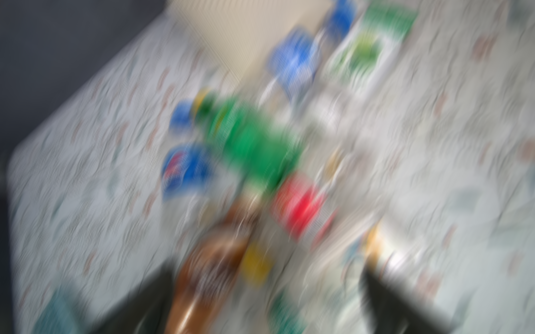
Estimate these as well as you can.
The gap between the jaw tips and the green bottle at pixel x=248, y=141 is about 13 centimeters.
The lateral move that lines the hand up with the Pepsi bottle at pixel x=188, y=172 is 9 centimeters left.
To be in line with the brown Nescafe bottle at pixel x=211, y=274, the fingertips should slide 5 centimeters left.
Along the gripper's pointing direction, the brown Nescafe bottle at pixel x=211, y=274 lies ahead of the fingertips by 5 centimeters.
